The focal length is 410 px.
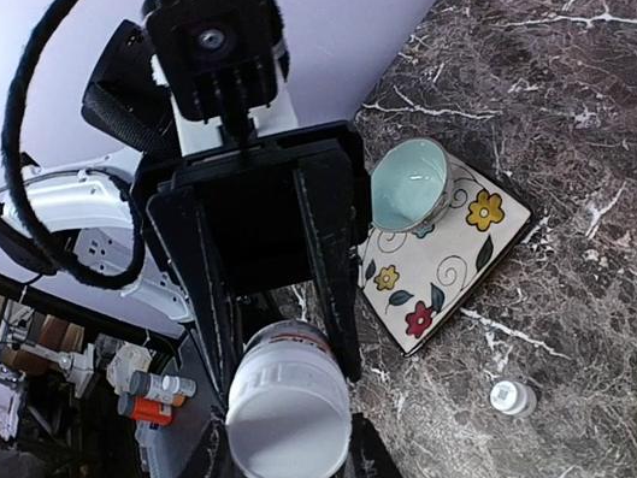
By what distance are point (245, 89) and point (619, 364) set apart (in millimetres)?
359

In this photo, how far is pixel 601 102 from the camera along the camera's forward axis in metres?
0.371

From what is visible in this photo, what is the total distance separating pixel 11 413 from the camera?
8.595ft

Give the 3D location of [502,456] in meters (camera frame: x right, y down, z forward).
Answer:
(0.174, 0.201, 0.322)

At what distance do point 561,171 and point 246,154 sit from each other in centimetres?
37.3

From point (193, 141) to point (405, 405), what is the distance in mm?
374

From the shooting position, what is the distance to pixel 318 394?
8.6 cm

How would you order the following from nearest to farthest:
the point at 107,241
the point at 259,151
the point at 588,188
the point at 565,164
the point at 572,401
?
1. the point at 259,151
2. the point at 572,401
3. the point at 588,188
4. the point at 565,164
5. the point at 107,241

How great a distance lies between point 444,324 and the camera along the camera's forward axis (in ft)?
1.421

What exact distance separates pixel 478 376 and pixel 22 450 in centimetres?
335.8

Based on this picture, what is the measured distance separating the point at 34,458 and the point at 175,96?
118.09 inches

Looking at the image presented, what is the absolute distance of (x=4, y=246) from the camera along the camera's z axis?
0.336m

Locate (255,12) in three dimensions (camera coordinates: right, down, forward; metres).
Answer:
(-0.017, -0.065, 0.105)

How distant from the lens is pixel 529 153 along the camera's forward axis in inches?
16.86

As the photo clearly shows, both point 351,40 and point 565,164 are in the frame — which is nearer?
point 565,164

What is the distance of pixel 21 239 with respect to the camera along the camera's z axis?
1.124ft

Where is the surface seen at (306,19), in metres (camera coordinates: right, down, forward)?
(-0.016, -0.382, 0.652)

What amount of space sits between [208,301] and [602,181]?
0.399 m

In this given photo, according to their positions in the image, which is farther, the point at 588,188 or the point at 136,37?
the point at 588,188

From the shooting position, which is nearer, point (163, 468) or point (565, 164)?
point (565, 164)

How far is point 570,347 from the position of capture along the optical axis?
1.055 ft

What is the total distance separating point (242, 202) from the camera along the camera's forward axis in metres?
0.160

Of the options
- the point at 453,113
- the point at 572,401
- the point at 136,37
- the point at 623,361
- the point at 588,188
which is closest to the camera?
the point at 136,37
